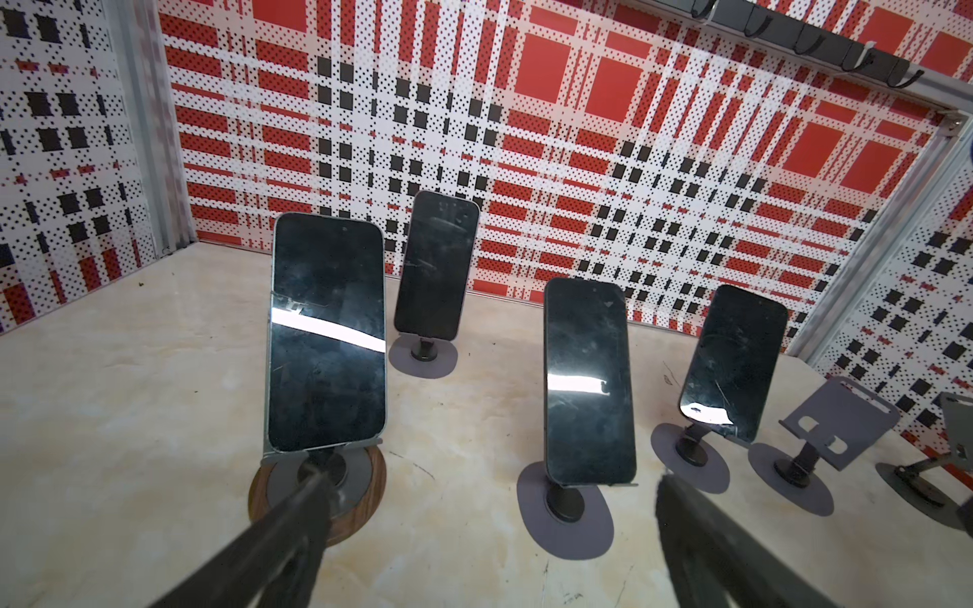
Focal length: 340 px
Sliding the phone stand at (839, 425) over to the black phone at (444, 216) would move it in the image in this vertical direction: up.
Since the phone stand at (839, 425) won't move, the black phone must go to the right in the image to meet it.
